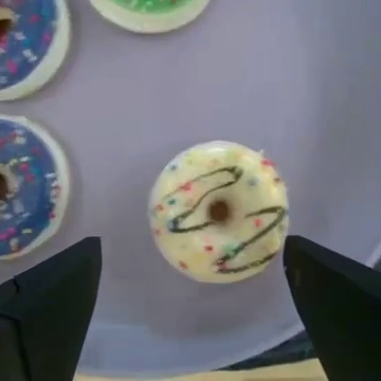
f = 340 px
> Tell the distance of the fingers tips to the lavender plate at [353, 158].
7 cm
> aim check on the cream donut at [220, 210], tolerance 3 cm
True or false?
true
